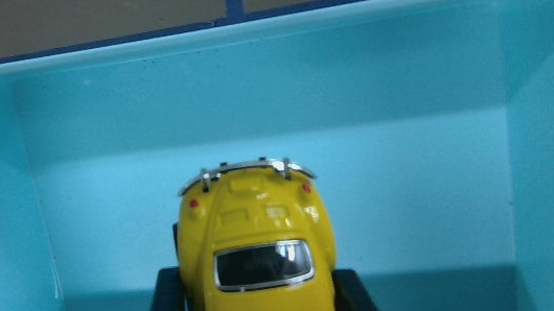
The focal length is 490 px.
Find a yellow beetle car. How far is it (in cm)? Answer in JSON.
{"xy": [255, 243], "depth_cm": 12.9}
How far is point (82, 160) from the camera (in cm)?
32.1
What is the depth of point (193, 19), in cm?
29.2
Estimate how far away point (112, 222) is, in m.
0.328
